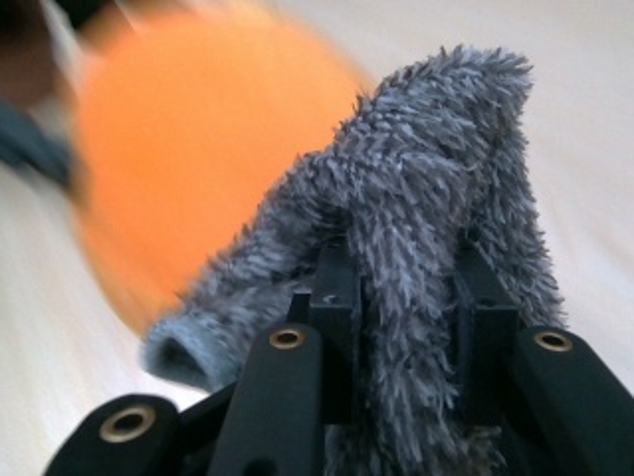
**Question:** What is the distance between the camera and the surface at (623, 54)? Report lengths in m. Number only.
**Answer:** 0.261

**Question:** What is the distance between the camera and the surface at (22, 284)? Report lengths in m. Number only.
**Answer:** 0.225

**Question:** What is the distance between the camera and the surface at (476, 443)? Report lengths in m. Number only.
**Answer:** 0.076

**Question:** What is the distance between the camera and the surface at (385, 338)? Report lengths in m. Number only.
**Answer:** 0.078

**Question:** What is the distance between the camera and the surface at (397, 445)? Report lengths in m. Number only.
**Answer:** 0.075

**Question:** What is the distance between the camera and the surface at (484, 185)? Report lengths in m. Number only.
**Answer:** 0.090

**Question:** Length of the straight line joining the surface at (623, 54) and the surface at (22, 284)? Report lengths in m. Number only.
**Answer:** 0.373

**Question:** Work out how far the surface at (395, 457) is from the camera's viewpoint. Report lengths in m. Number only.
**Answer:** 0.075

